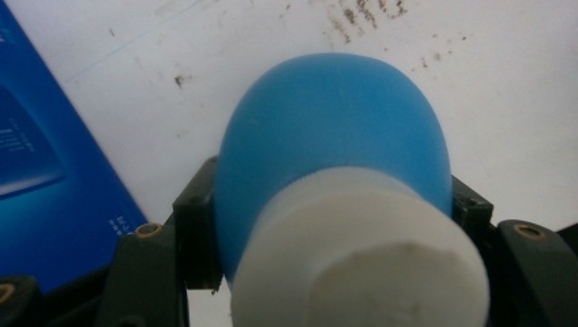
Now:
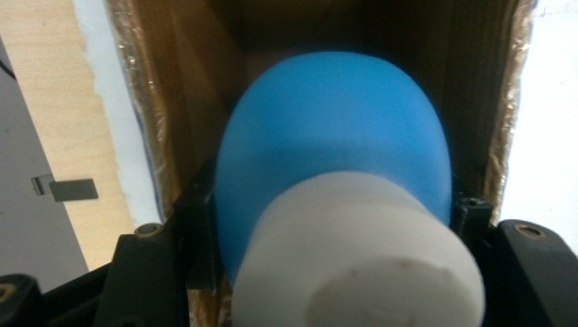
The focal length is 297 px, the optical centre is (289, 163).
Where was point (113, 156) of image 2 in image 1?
out of view
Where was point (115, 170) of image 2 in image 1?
out of view
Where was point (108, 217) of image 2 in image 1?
out of view
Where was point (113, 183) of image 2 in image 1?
out of view
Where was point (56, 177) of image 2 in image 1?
out of view
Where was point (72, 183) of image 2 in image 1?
out of view
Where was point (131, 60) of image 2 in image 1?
out of view
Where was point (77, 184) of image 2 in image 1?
out of view
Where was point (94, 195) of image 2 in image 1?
out of view
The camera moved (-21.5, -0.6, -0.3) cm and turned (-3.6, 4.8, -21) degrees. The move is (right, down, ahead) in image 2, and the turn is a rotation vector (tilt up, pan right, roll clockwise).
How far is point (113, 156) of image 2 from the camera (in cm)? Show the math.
Match in image 1: out of view, so can't triangulate
Depth ~ 27.8 cm
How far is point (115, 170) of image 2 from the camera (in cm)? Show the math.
Match in image 1: out of view, so can't triangulate
Depth ~ 28.2 cm
